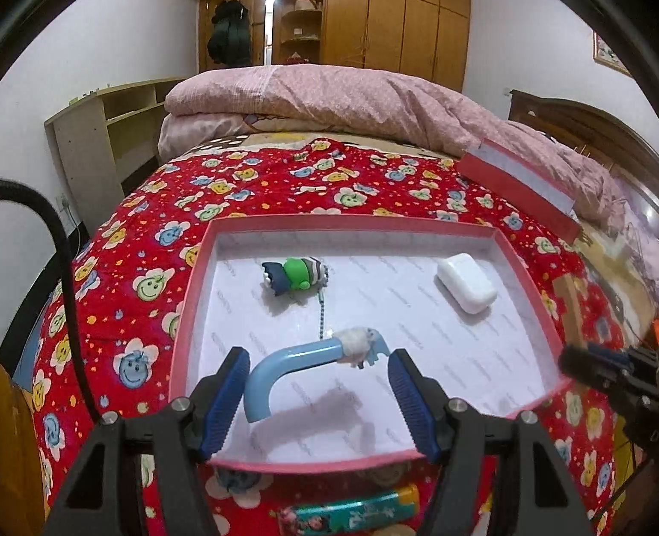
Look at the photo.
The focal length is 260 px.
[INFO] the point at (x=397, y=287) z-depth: 20.8 cm.
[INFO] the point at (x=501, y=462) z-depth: 5.4 cm.
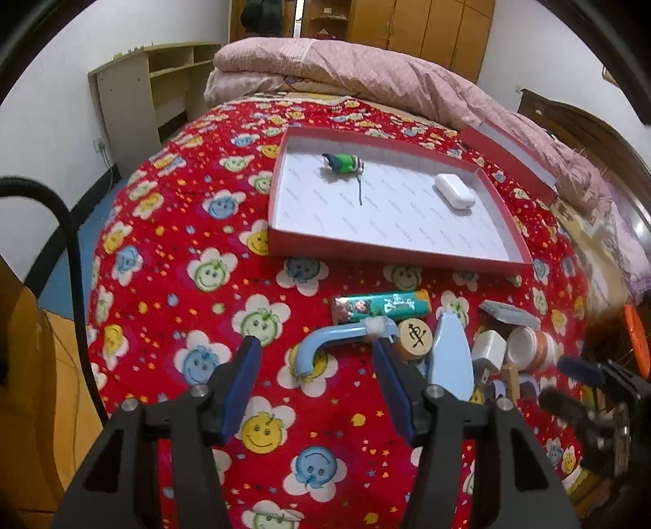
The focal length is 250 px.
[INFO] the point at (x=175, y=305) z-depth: 16.6 cm.
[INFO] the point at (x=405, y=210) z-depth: 24.5 cm.
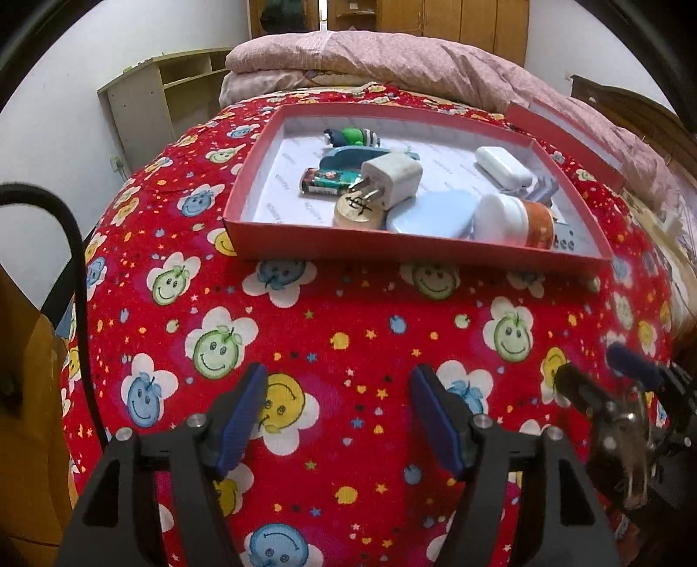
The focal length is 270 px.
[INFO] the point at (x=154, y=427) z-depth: 10.1 cm.
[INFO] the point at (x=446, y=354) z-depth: 12.4 cm.
